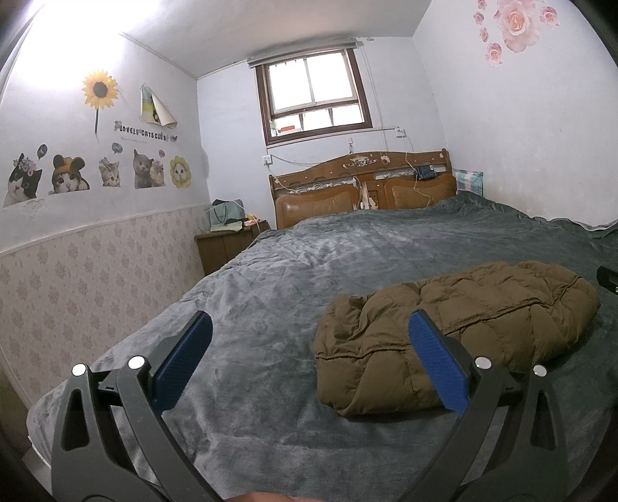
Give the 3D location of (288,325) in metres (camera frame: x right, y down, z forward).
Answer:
(-0.046, 0.175, 0.509)

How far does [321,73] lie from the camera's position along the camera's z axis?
7.109 feet

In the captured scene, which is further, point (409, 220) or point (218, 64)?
point (218, 64)

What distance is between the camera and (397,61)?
1887 mm

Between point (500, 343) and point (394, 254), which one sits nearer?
point (500, 343)

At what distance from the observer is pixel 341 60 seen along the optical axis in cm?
208.6

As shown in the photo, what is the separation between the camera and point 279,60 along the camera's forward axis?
6.936ft

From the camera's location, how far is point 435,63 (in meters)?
1.58

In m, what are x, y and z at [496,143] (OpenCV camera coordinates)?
(1.344, -0.742, 1.186)

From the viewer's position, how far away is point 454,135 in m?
1.77

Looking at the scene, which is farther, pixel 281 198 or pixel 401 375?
pixel 281 198

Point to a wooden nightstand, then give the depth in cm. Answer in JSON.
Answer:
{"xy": [224, 247], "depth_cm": 212.3}

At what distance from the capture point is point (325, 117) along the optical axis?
2.28 meters

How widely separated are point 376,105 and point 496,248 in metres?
1.98

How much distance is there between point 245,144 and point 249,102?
523 mm

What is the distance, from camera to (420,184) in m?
2.00

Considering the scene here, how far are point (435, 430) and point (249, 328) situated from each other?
424mm

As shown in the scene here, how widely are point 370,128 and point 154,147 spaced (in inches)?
80.92
